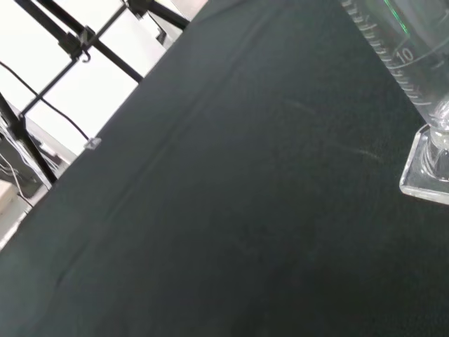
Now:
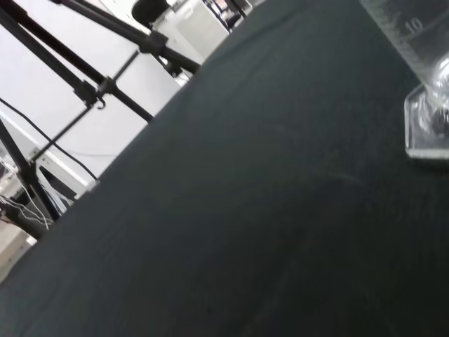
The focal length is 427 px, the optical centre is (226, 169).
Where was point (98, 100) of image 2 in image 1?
[83, 53]
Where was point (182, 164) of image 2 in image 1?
[194, 125]
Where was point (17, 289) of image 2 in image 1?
[36, 238]
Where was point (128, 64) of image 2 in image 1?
[115, 17]
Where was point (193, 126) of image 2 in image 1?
[196, 87]
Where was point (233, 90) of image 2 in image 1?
[234, 54]
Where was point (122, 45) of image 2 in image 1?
out of view
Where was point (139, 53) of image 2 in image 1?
[126, 7]
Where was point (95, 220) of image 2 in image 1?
[108, 174]
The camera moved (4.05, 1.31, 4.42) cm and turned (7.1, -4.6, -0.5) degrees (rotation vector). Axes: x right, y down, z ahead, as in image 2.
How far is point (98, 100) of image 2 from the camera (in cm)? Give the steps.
Same point in image 1: (83, 53)
Lens distortion: small
Corrected for the turn = (83, 53) rotated by (-7.1, 4.6, 0.5) degrees = (124, 109)
Shift in x = 124 - 98 = 26 px
Pixels from centre = 124 - 226 = -102 px
Depth = (focal length × move right - pixels from centre × move ahead) / shift = (427 × 4.05 - (-102) × 4.42) / 26 = (1729.35 - (-450.84)) / 26 = 2180.19 / 26 = 83.9 cm
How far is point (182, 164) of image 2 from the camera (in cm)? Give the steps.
Same point in image 1: (194, 125)
Lens distortion: small
Corrected for the turn = (194, 125) rotated by (-7.1, 4.6, 0.5) degrees = (229, 178)
Shift in x = 229 - 182 = 47 px
Pixels from centre = 229 - 226 = 3 px
Depth = (focal length × move right - pixels from centre × move ahead) / shift = (427 × 4.05 - 3 × 4.42) / 47 = (1729.35 - 13.26) / 47 = 1716.09 / 47 = 36.5 cm
